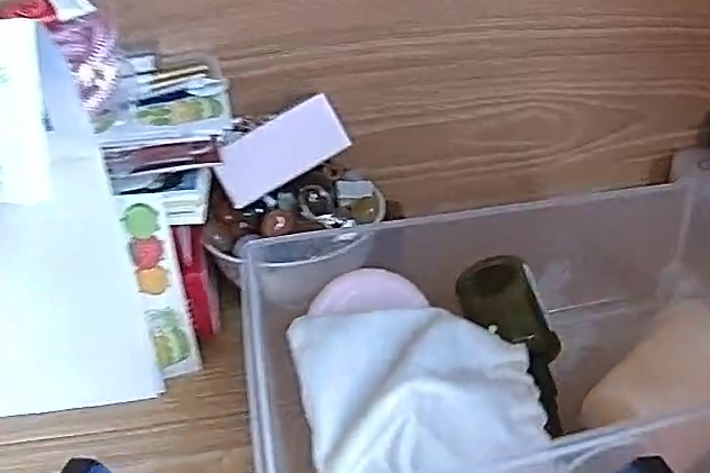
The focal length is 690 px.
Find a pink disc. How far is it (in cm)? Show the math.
Location: (367, 294)
Edges: (318, 293), (416, 286)
Span in pixels = √((416 − 318)² + (293 − 286)²) = 98 px
Real span ≈ 4.5 cm
Distance from the camera = focal length × real span ÷ span in pixels = 690 × 4.5 ÷ 98 = 31.7 cm
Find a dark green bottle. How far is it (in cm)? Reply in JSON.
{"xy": [507, 300], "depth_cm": 32.8}
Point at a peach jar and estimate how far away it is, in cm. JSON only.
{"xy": [683, 364], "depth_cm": 26.3}
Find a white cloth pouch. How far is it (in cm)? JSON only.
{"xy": [425, 398], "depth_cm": 25.6}
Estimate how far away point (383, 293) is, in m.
0.31
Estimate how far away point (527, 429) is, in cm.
26.9
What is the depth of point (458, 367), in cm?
27.5
